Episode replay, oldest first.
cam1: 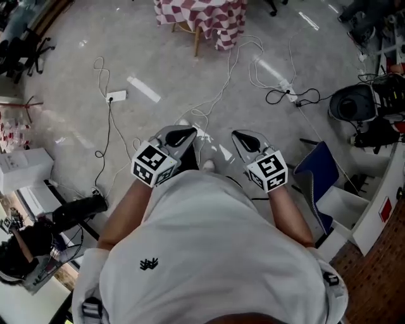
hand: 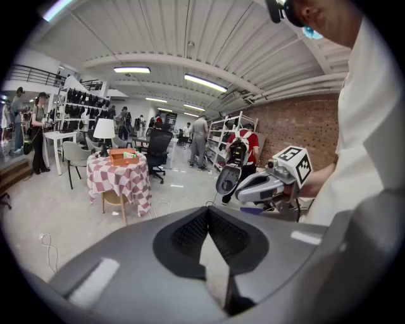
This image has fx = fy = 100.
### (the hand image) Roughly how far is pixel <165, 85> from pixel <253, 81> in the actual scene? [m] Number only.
3.46

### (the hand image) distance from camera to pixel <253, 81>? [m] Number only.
2.01

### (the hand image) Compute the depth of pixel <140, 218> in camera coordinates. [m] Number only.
0.94

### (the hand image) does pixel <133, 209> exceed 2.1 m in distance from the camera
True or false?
False.

